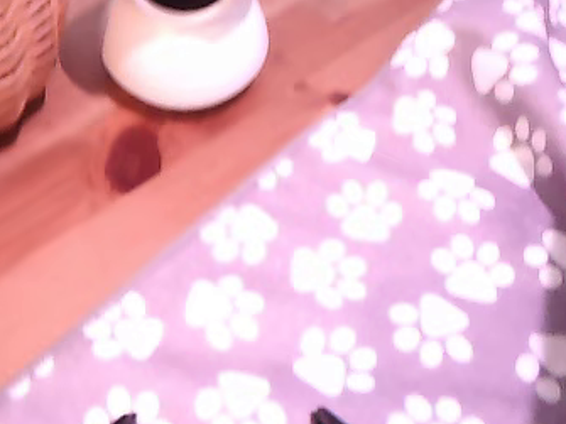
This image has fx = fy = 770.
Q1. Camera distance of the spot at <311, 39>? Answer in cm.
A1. 41.8cm

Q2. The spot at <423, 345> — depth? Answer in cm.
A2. 30.5cm

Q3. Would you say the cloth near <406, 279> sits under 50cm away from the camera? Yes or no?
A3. Yes

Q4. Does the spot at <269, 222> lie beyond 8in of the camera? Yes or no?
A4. Yes

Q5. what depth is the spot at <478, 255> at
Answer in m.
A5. 0.337m

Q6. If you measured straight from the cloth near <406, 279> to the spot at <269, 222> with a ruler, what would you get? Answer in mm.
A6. 62mm

